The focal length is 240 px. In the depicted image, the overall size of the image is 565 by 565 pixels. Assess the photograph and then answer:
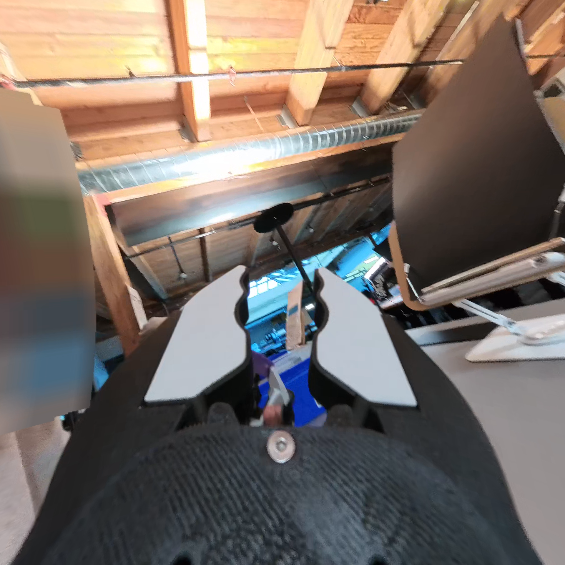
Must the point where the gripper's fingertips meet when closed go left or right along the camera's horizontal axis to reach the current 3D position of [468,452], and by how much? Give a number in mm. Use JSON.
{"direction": "right", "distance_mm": 43}

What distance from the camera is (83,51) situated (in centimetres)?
177.9

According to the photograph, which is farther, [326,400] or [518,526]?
[326,400]

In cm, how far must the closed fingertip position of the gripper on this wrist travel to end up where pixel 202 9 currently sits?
239.3

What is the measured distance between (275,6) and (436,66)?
2.845 metres

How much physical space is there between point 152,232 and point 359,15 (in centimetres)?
308.0

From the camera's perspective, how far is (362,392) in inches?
2.57

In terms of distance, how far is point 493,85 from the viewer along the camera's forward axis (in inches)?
15.33

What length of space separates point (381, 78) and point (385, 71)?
7.6 centimetres

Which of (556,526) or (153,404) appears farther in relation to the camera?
(556,526)

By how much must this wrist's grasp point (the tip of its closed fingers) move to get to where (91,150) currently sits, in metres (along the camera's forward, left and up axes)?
(2.143, 1.848, 1.270)

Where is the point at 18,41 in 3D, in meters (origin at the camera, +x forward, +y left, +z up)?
(1.599, 1.777, 1.626)

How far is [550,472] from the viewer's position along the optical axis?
0.202 m

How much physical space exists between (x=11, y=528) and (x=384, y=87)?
429.3 cm

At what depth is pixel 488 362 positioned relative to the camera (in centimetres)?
41.7

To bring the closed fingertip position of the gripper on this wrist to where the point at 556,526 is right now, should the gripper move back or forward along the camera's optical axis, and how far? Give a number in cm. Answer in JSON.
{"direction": "forward", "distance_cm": 2.1}

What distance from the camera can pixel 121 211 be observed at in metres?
2.377

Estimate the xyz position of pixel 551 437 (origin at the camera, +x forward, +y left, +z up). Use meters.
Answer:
(0.230, -0.261, -0.151)

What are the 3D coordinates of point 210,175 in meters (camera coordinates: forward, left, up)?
(2.618, 0.791, 1.178)

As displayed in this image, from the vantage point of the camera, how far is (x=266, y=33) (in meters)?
2.211

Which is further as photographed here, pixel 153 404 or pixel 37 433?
pixel 37 433

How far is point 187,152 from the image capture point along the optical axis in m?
2.120

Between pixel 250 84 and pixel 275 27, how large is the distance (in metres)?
0.512

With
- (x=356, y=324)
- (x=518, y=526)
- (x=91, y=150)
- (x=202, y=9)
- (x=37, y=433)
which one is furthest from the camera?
(x=91, y=150)

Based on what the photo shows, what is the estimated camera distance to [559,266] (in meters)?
0.296

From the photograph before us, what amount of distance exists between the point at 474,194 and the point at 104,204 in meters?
2.842

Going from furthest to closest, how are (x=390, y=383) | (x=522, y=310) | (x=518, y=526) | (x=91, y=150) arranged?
(x=91, y=150) > (x=522, y=310) > (x=390, y=383) > (x=518, y=526)
